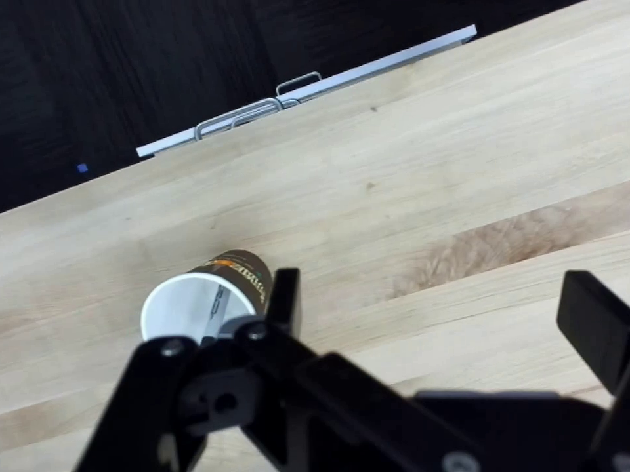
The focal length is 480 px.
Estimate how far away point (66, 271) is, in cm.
46.9
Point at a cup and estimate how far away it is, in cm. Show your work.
Location: (176, 310)
Edge pixels: (142, 331), (269, 271)
Span in the image = sqrt((269 - 142)**2 + (331 - 271)**2) = 140 px
Physical span ~ 11.5 cm
Distance = focal length * physical span / span in the image = 480 * 11.5 / 140 = 39.4 cm
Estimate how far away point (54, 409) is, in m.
0.510
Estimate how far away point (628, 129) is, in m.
0.401
